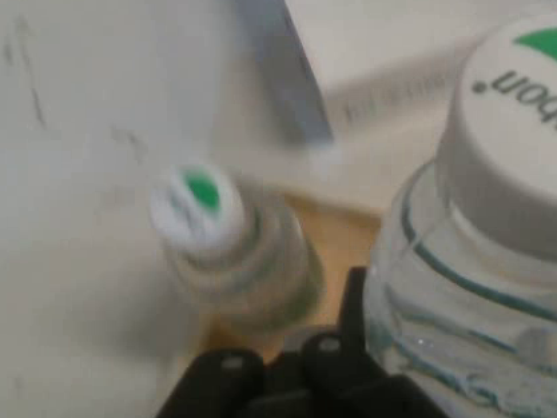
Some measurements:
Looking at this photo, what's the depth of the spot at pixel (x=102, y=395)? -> 47.5 centimeters
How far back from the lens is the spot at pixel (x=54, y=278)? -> 49.8 centimeters
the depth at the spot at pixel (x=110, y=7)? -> 54.7 centimeters
